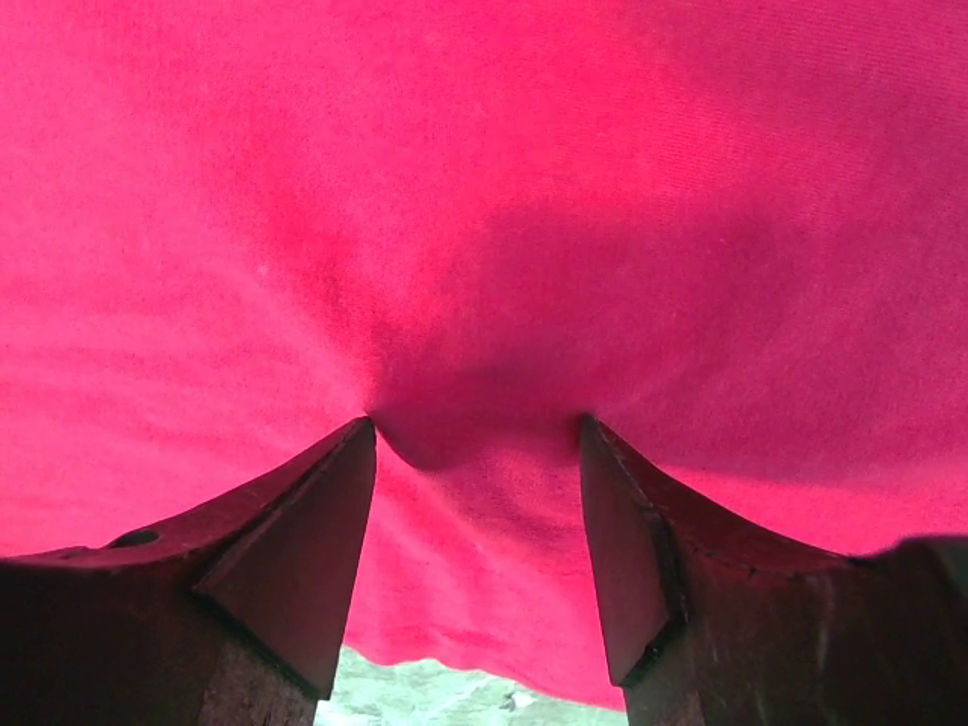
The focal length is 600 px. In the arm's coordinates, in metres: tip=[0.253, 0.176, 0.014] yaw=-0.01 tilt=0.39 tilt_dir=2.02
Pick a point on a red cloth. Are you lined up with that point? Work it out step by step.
Red cloth: at (472, 223)
Going straight down, the gripper lands at: (475, 433)
Gap right in the picture ≈ 0.001 m
Gap up in the picture ≈ 0.054 m
Picture right, in the arm's axes = (cos(yaw), sin(yaw)) = (cos(-0.01), sin(-0.01)) = (1.000, -0.010)
Picture up, in the arm's axes = (-sin(yaw), cos(yaw)) = (0.010, 1.000)
Move = gap right × picture right + gap up × picture up = 0.001 × (1.000, -0.010) + 0.054 × (0.010, 1.000) = (0.002, 0.054) m
Goal = tip + move = (0.253, 0.176) + (0.002, 0.054) = (0.255, 0.230) m
Distance to move = √(0.002² + 0.054²) = 0.054 m
Lined up (within 0.02 m)? 0.054 ≥ 0.02, so no
